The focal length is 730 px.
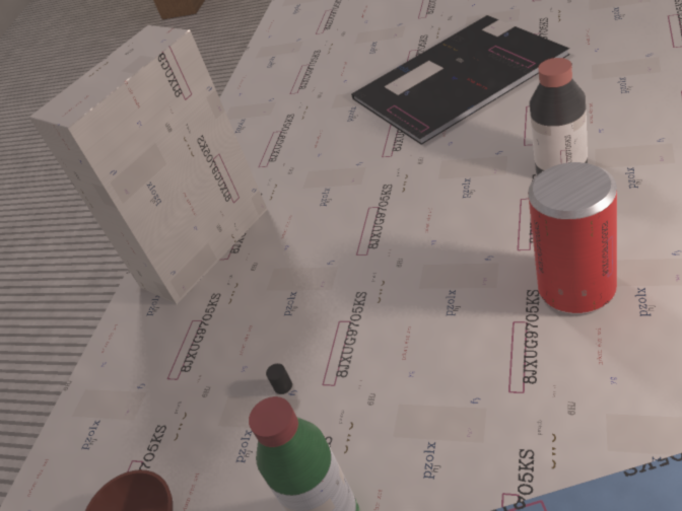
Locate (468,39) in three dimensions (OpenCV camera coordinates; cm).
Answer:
(17.2, -29.4, 99.7)

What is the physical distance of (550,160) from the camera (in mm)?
749

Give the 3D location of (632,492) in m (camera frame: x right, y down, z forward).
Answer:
(0.190, 0.155, 0.487)

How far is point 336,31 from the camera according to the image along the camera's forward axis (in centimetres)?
113.3

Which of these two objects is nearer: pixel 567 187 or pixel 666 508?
pixel 666 508

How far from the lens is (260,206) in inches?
33.46

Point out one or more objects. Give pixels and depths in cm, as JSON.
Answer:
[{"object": "can", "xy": [574, 236], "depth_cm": 57.7}, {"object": "box", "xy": [155, 159], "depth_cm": 70.9}, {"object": "bottle", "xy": [297, 460], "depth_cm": 47.7}]

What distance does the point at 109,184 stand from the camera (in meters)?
0.67

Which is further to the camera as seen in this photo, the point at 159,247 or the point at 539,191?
the point at 159,247

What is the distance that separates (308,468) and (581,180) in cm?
30.8

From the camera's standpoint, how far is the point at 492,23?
100.8 cm

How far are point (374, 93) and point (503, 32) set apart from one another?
0.634 feet

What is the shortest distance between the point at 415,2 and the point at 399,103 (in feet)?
0.94

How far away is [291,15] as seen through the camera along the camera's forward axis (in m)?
1.22

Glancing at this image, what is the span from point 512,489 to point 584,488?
66mm

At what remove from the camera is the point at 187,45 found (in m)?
0.70

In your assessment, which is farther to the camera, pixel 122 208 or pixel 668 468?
pixel 122 208

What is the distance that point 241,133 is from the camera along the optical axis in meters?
1.00
